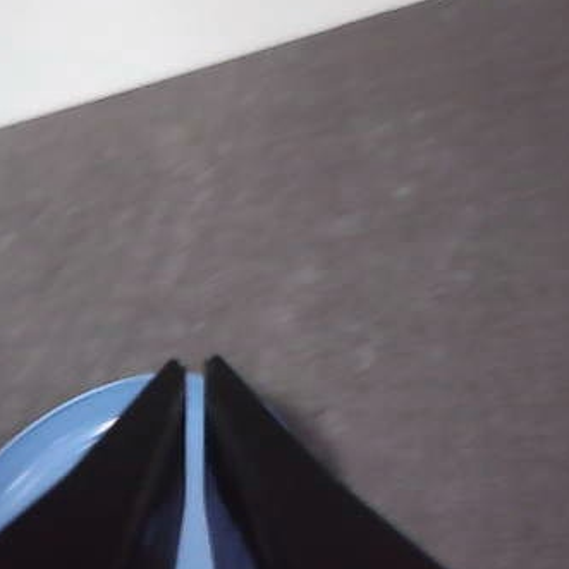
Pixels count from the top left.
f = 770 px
Which vertical adjustment, up or down in the camera picture, aims the jaws straight at the blue plate located at column 45, row 451? Format: JSON
Answer:
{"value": "down"}
Does the TCP fall short of the blue plate located at column 45, row 451 after 0.1 m along its heading? Format: JSON
Answer:
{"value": true}
Left or right: where is the blue plate located at column 45, row 451 relative to the jaws? Format: JSON
Answer:
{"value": "left"}
